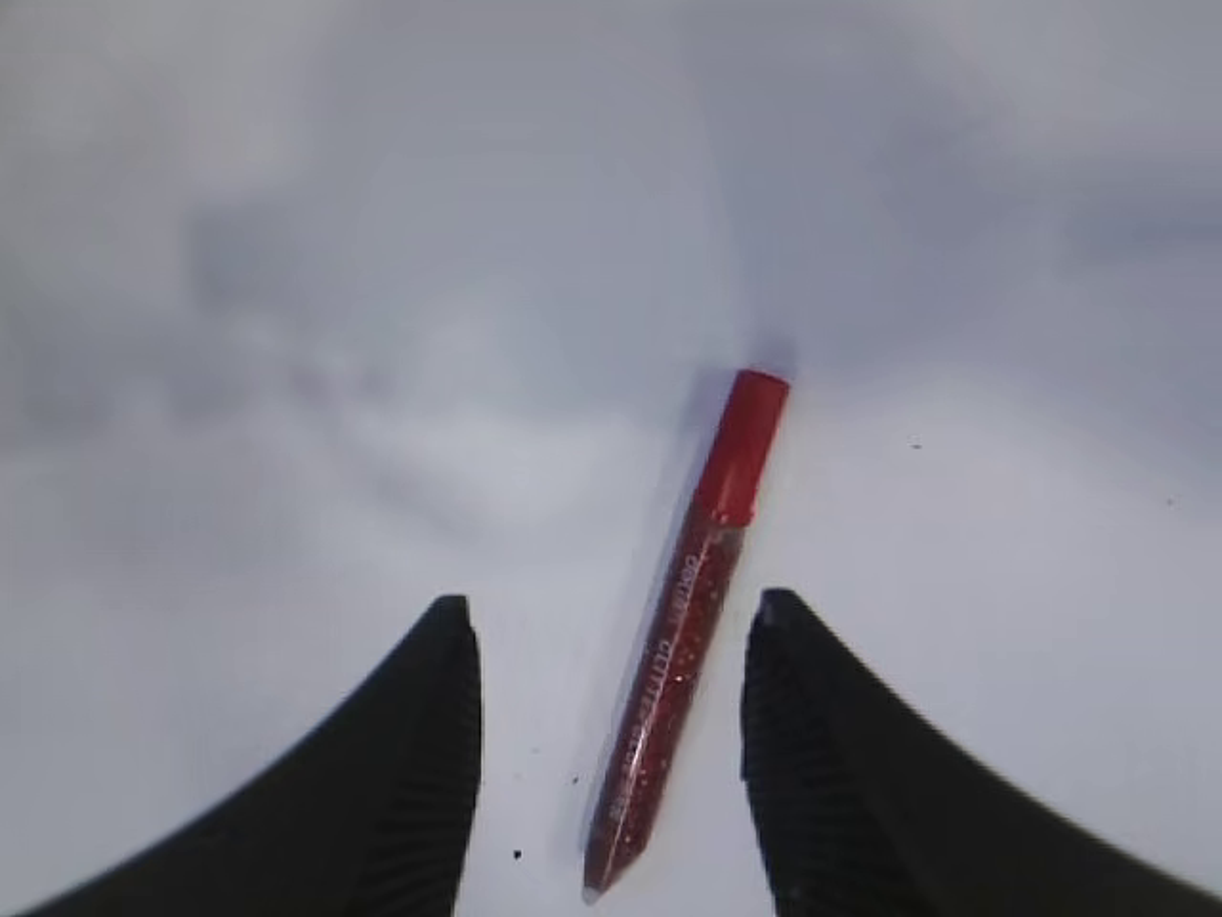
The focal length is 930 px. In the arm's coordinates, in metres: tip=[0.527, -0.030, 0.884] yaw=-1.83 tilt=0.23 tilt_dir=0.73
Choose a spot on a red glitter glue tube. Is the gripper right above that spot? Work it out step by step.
Red glitter glue tube: at (718, 514)
Where the gripper would land: (676, 413)
Offset right in the picture ≈ 0.011 m
Offset up in the picture ≈ -0.018 m
Picture right, in the arm's axes = (cos(yaw), sin(yaw)) = (cos(-1.83), sin(-1.83)) = (-0.256, -0.967)
Picture up, in the arm's axes = (-sin(yaw), cos(yaw)) = (0.967, -0.256)
Move = offset right · picture right + offset up · picture up = 0.011 · (-0.256, -0.967) + (-0.018) · (0.967, -0.256) = (-0.020, -0.006) m
Goal = tip + move = (0.527, -0.030) + (-0.020, -0.006) = (0.507, -0.036) m
Distance to move = √((-0.020)² + (-0.006)²) = 0.021 m
Lined up (within 0.02 m)? 0.021 ≥ 0.02, so no
